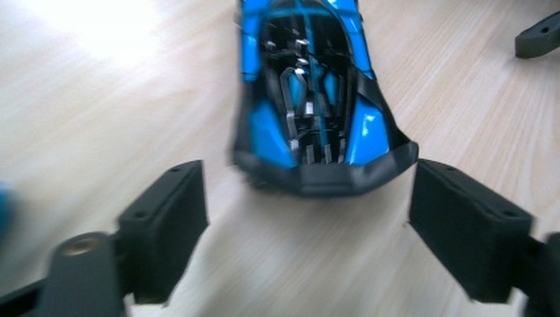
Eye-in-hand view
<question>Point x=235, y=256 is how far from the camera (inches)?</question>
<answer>About 4.6 inches.</answer>
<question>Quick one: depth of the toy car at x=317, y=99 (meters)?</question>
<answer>About 0.115 meters.</answer>
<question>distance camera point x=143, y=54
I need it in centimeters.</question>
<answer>About 16.3 centimeters.</answer>
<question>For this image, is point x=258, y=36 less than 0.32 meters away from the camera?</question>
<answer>Yes.</answer>
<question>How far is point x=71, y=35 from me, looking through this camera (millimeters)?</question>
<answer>About 168 millimeters.</answer>
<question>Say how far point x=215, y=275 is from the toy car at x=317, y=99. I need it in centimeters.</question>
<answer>About 8.1 centimeters.</answer>
